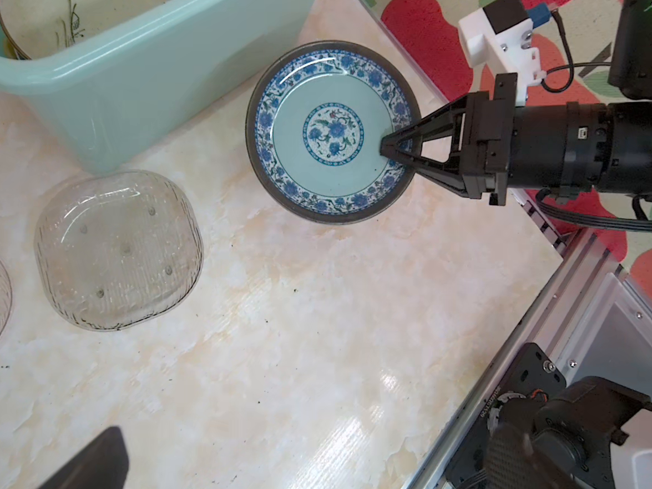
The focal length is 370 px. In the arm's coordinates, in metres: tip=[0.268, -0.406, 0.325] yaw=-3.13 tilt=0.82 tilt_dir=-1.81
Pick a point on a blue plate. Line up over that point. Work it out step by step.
Blue plate: at (326, 130)
Going straight down, the gripper lands at: (226, 384)
Gap right in the image: about 0.064 m
Gap up in the image: about 0.201 m
Image right, in the arm's axes = (cos(yaw), sin(yaw)) = (cos(-3.13), sin(-3.13)) = (-1.000, -0.012)
Image up, in the arm's axes = (-sin(yaw), cos(yaw)) = (0.012, -1.000)
Move = gap right * image right + gap up * image up = 0.064 * (-1.000, -0.012) + 0.201 * (0.012, -1.000) = (-0.062, -0.202) m
Target = tip + move = (0.268, -0.406) + (-0.062, -0.202) = (0.206, -0.608) m
Distance to move = sqrt((-0.062)^2 + (-0.202)^2) = 0.211 m
Lined up to begin with (within 0.02 m)? 0.211 >= 0.02, so no
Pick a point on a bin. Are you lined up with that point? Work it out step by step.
Bin: at (130, 77)
Going straight down, the gripper lands at: (226, 384)
Gap right in the image: about -0.096 m
Gap up in the image: about 0.213 m
Image right, in the arm's axes = (cos(yaw), sin(yaw)) = (cos(-3.13), sin(-3.13)) = (-1.000, -0.012)
Image up, in the arm's axes = (-sin(yaw), cos(yaw)) = (0.012, -1.000)
Move = gap right * image right + gap up * image up = -0.096 * (-1.000, -0.012) + 0.213 * (0.012, -1.000) = (0.099, -0.212) m
Target = tip + move = (0.268, -0.406) + (0.099, -0.212) = (0.367, -0.618) m
Distance to move = sqrt(0.099^2 + (-0.212)^2) = 0.234 m
Lined up (within 0.02 m)? 0.234 >= 0.02, so no
